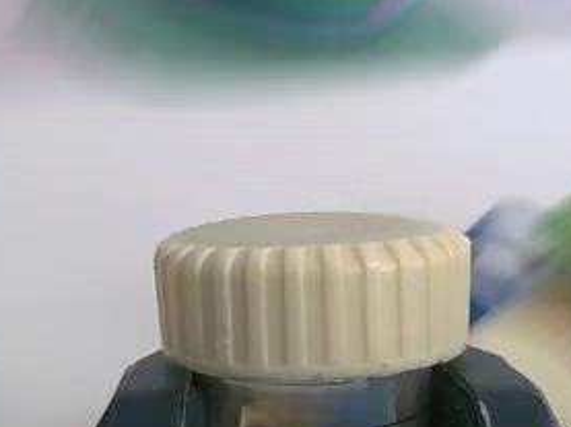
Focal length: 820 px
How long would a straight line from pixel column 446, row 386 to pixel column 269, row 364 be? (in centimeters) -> Approximately 1.9 cm
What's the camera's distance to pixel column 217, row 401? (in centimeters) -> Approximately 8.0 cm
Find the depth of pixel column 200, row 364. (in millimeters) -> Approximately 80 mm
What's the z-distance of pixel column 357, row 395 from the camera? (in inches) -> Approximately 3.0 in
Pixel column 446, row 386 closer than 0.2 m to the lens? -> Yep
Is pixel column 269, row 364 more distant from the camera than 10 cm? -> Nope
